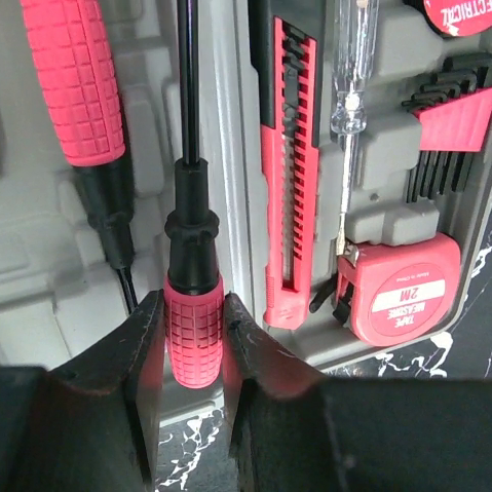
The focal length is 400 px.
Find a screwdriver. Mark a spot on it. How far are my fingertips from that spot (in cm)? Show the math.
Where the fingertips would meet: at (192, 301), depth ≈ 14.9 cm
Screwdriver: at (356, 16), depth ≈ 13.4 cm
Forward = object depth - fingertip depth = 13.4 - 14.9 = -1.5 cm
Right of the fingertips ≈ 5.6 cm
Down from the fingertips ≈ -9.8 cm
Straight-line distance = sqrt(forward^2 + right^2 + down^2) = sqrt((-1.5)^2 + 5.6^2 + (-9.8)^2) = 11.4 cm
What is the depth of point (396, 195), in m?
0.18
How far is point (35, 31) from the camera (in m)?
0.10
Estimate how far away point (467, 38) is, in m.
0.15
